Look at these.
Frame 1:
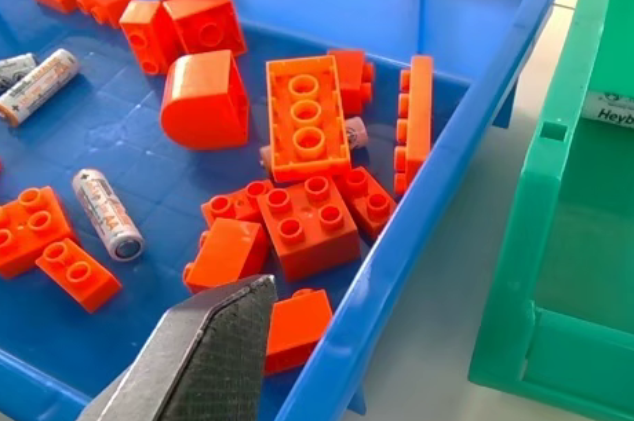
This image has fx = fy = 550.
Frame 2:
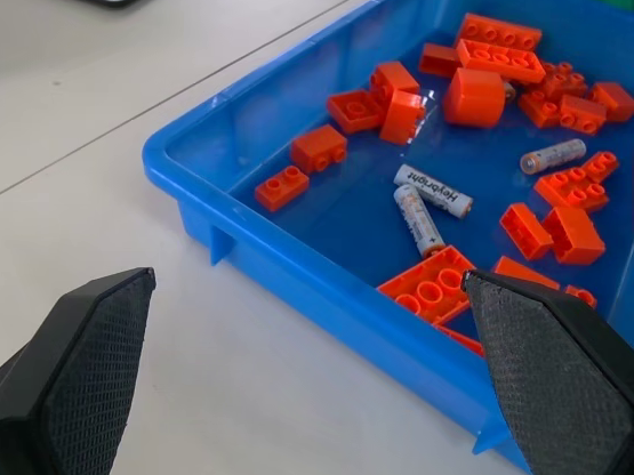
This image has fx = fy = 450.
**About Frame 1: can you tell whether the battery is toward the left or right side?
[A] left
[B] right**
A

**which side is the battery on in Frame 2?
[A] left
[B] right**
B

